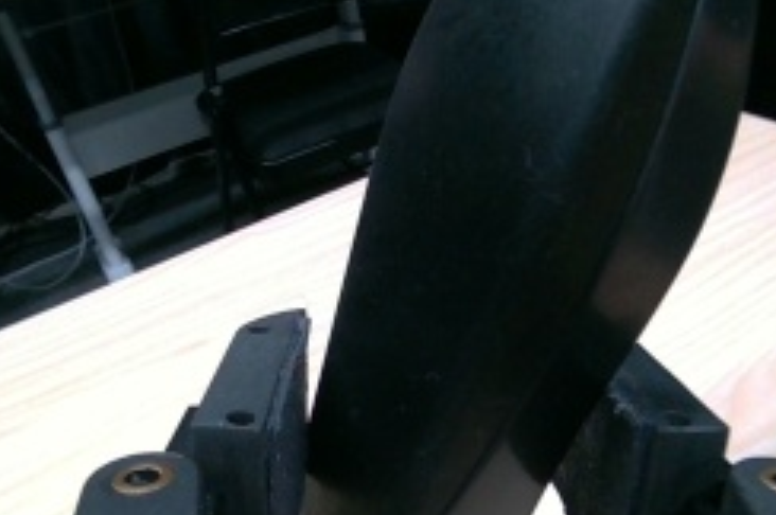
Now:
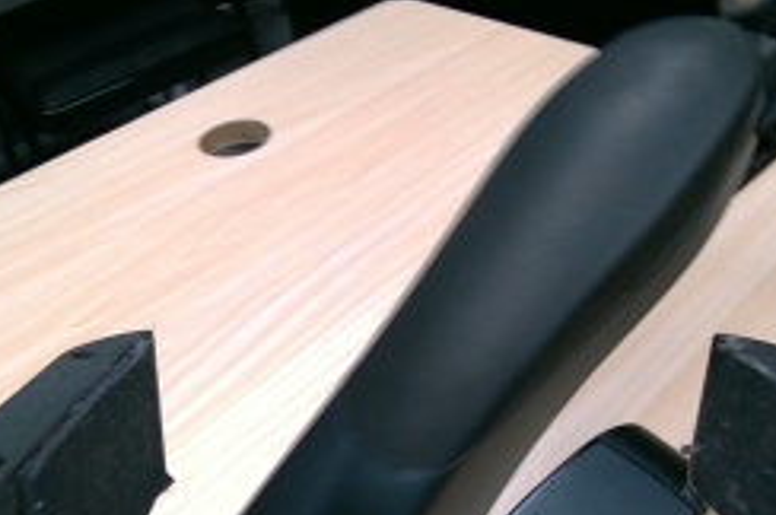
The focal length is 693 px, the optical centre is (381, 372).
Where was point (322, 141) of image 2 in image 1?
hidden
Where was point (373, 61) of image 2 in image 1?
hidden
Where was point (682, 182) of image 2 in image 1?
moved
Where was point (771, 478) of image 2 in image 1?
on the gripper
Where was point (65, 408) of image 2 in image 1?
on the gripper
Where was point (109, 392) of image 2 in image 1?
on the gripper
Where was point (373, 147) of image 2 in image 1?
hidden
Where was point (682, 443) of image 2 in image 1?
out of view
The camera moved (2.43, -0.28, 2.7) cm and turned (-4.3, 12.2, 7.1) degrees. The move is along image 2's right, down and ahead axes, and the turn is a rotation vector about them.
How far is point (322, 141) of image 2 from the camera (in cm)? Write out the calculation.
Match in image 1: hidden, so can't triangulate
Depth ≈ 45.6 cm
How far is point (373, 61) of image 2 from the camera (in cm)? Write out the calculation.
Match in image 1: hidden, so can't triangulate
Depth ≈ 52.9 cm
